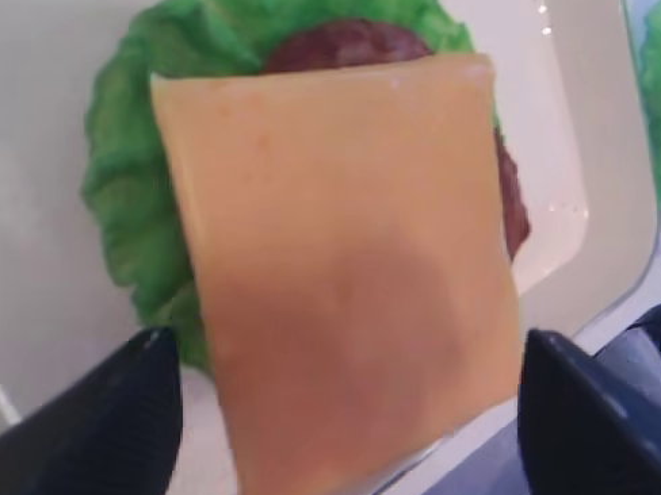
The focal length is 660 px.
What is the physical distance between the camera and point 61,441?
0.268 ft

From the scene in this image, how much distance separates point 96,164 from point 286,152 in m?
0.041

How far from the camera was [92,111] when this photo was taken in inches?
5.43

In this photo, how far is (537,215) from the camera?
245mm

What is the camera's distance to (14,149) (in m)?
0.149

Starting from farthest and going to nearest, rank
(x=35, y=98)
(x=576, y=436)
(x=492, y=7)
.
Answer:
(x=492, y=7), (x=35, y=98), (x=576, y=436)

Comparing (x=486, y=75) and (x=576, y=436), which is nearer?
(x=576, y=436)

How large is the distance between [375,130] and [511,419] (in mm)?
164

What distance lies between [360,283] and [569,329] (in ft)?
0.409

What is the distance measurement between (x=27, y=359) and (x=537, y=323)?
6.56 inches

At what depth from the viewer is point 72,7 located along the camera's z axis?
0.150 meters

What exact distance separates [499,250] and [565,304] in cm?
9.3

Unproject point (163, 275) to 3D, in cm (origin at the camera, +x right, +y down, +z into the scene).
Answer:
(-3.7, 0.6, 15.0)

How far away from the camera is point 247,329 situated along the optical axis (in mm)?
129

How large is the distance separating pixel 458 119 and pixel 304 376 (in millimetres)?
69

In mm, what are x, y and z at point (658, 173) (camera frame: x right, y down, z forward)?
(131, -29, 262)

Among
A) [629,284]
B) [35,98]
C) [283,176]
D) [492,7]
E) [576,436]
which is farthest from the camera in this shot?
[629,284]

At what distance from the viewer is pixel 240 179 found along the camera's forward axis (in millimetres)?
124

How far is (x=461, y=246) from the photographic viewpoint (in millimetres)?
157

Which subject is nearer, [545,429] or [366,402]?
[545,429]

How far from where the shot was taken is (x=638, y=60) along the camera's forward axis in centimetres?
25.2

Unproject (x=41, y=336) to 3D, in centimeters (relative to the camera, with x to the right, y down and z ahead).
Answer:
(-6.7, 2.0, 15.9)

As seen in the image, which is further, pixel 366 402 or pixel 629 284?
pixel 629 284
